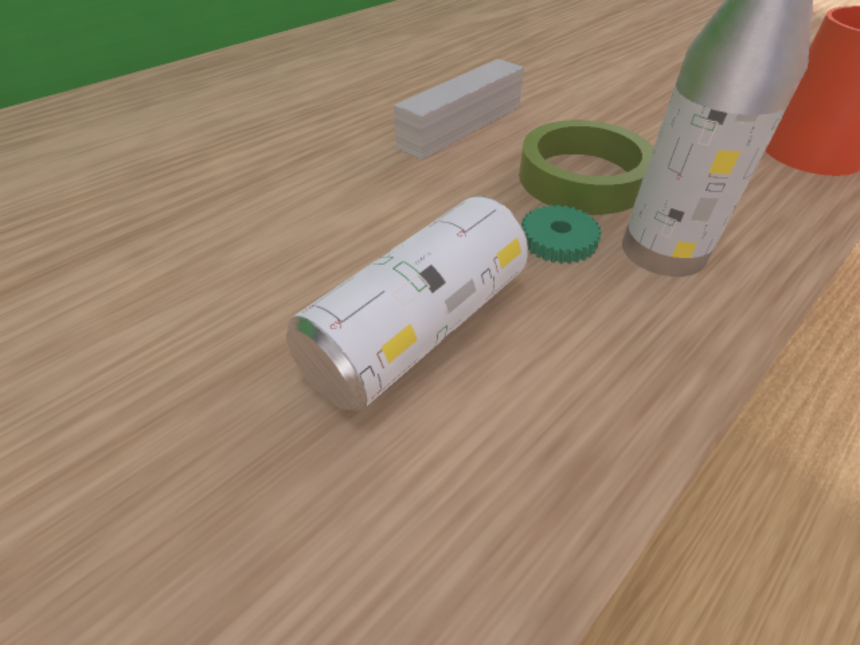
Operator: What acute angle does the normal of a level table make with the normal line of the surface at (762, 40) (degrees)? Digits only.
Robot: 68
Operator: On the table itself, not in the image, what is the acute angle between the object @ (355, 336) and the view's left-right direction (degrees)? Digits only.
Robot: 49
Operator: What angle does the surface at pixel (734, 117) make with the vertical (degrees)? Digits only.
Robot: 1
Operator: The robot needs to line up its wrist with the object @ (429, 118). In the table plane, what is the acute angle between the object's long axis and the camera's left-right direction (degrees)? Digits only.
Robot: 47
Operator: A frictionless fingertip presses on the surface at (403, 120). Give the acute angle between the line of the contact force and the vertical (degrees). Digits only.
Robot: 90
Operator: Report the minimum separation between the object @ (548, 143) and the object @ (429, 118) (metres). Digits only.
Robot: 0.061
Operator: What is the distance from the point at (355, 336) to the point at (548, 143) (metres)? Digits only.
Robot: 0.272
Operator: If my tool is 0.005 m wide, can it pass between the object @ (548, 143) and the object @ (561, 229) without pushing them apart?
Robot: Yes
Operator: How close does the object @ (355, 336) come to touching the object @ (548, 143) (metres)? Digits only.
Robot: 0.085
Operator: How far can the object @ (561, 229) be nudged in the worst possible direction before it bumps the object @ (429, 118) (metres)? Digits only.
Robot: 0.114
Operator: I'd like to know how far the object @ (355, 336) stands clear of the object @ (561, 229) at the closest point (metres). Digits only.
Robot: 0.029
